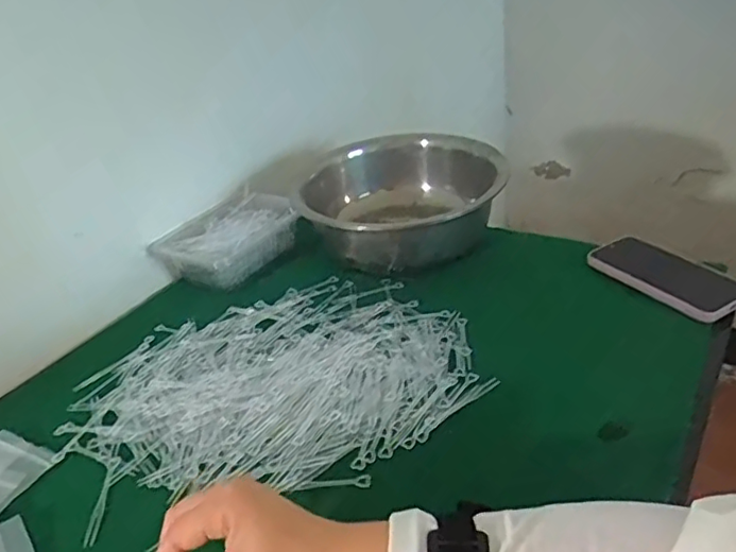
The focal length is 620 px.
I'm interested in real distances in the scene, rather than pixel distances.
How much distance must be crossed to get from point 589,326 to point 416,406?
0.274 meters

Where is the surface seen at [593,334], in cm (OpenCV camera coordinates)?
(25.9, 6.8, 71.8)

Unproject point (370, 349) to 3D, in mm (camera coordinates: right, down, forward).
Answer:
(2, 73, 614)

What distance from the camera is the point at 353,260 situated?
73.9cm

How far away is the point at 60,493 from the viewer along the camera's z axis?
0.515 meters

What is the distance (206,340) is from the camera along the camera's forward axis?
2.184ft

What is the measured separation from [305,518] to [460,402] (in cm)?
20.2

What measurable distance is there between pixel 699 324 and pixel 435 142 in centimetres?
39.4

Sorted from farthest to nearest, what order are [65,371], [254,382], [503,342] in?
1. [503,342]
2. [65,371]
3. [254,382]

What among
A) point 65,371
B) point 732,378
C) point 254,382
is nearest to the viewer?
point 254,382

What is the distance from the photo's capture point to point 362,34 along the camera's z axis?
163.9cm

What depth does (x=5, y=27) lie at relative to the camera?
75.1 centimetres

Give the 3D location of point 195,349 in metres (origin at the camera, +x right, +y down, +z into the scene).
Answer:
(-0.180, 0.077, 0.654)

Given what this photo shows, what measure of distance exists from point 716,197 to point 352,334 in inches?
45.73

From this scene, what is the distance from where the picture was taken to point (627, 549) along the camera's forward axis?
0.345 metres

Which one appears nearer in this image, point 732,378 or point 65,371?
point 65,371

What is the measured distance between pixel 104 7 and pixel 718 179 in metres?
1.226

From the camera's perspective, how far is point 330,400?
0.562m

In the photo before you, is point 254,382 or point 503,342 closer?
point 254,382

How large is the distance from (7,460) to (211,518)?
0.975 ft

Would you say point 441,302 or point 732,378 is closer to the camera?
point 441,302

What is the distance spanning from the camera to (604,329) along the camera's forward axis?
704mm

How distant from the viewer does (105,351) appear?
688 millimetres
